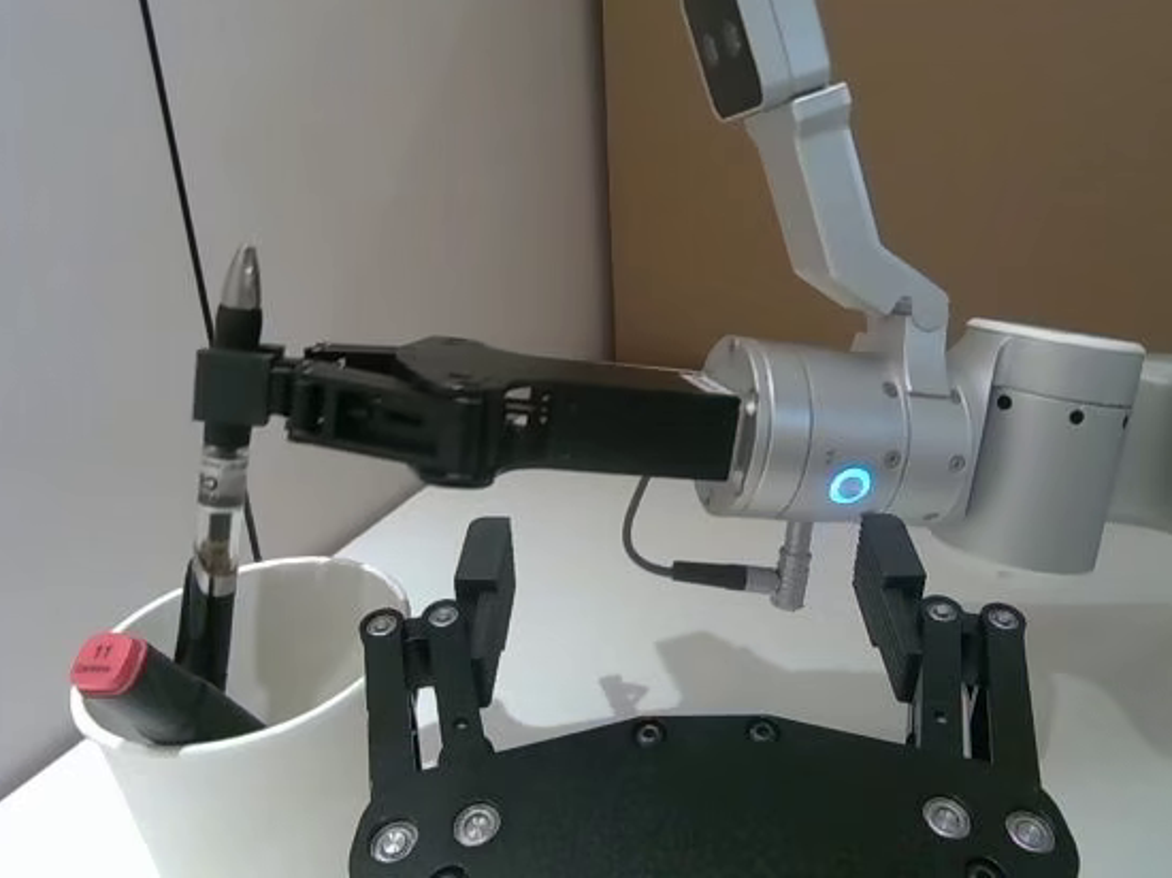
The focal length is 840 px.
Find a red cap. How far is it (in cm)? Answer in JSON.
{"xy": [107, 665], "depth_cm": 18.4}
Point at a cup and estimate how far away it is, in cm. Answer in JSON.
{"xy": [267, 802], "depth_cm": 21.6}
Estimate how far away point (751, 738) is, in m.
0.127
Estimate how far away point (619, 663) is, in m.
0.402
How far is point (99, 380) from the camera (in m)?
0.362
